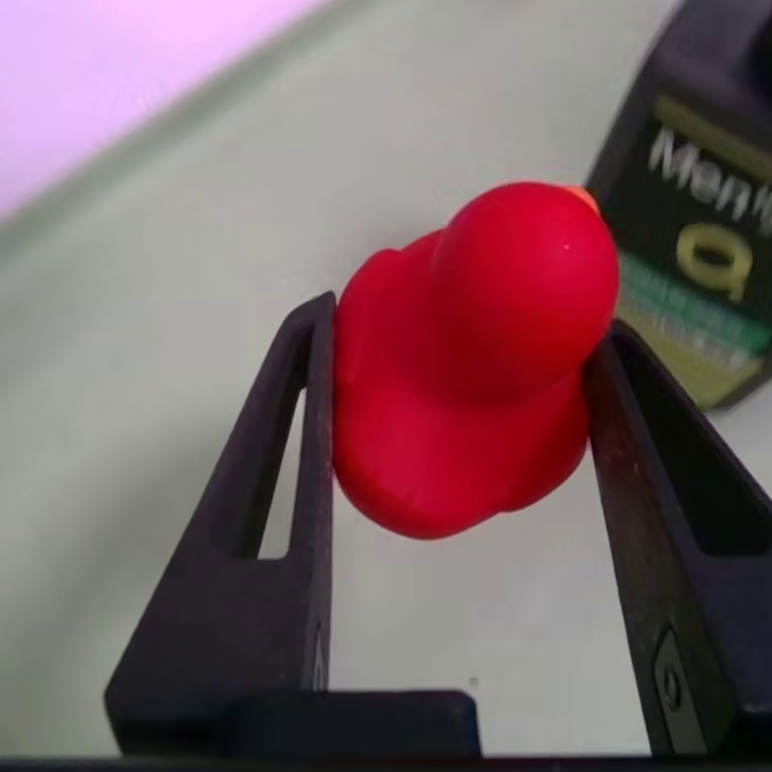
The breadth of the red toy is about 0.035 meters.
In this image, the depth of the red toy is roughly 0.098 meters.
